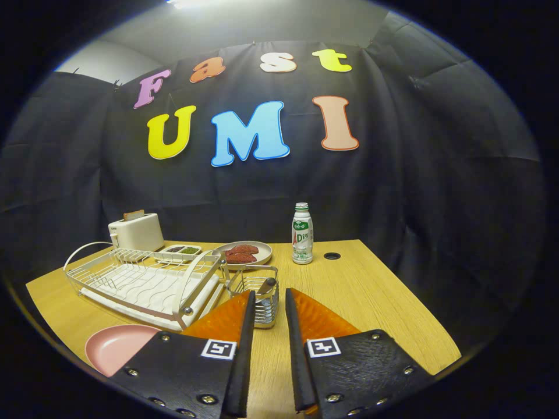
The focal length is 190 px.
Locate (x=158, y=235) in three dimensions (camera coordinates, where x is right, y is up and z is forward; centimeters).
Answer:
(-50.2, -11.9, 67.0)

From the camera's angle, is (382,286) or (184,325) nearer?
(184,325)

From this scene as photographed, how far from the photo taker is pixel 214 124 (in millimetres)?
731

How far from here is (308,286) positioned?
403 millimetres

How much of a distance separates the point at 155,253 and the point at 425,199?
94.5 centimetres

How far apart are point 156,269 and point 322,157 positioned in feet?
2.364

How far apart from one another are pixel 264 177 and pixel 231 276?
1.452 feet

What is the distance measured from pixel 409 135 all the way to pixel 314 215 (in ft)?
1.905

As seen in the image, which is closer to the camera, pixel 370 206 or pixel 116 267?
pixel 116 267

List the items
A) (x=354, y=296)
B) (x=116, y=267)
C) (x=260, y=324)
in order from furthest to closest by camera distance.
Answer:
1. (x=116, y=267)
2. (x=354, y=296)
3. (x=260, y=324)

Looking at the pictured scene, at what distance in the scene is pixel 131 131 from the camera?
0.742 m

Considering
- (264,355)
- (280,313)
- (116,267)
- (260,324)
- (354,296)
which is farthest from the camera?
(116,267)

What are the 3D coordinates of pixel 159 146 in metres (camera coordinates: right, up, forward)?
(-0.580, 0.365, 0.756)

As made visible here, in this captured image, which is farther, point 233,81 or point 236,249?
point 233,81

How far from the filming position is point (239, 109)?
28.03 inches

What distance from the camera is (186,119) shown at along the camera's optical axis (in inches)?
29.06

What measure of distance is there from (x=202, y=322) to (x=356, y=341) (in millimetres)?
84

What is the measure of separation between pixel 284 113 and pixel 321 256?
641mm

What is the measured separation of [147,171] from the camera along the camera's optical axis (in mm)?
770

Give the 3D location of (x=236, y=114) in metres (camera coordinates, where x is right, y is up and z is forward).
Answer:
(-0.178, 0.470, 0.715)

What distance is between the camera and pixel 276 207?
2.454 ft

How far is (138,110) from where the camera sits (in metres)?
0.734

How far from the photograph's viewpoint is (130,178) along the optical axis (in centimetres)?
76.6
